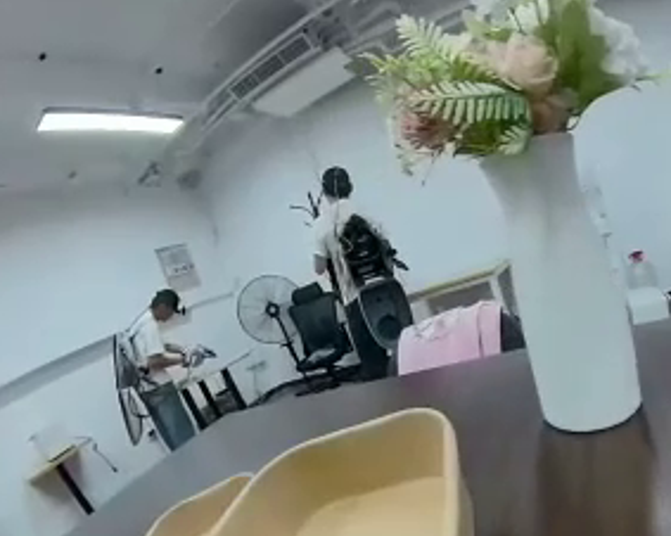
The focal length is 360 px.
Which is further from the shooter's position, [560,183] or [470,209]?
[470,209]

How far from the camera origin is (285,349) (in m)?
4.424

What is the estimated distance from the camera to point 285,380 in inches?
177.41

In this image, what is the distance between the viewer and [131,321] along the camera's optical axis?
3.639m

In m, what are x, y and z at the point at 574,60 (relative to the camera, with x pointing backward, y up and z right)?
(-0.191, 0.142, 0.135)

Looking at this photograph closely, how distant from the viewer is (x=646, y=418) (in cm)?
18.9

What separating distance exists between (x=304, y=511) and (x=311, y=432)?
374 mm

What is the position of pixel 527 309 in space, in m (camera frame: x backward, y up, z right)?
(-0.249, -0.027, 0.145)

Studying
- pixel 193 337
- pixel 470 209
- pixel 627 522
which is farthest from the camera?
pixel 193 337

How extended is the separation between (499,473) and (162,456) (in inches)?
159.29

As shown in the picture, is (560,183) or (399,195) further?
(399,195)

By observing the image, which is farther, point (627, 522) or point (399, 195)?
point (399, 195)

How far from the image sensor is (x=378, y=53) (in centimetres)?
328.0

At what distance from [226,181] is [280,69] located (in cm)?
181.2

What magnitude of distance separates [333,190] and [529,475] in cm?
228.0

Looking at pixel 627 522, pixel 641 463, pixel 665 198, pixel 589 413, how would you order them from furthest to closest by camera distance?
pixel 665 198 > pixel 589 413 > pixel 641 463 > pixel 627 522

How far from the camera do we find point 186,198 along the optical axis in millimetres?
4602

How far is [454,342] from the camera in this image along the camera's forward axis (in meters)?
0.783

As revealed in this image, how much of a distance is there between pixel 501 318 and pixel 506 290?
96.68 inches

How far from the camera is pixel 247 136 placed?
430.7 centimetres

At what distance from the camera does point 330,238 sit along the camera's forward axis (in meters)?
2.305

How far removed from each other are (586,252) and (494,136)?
10.3cm

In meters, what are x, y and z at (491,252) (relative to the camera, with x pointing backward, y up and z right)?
(-2.960, 0.183, 1.323)
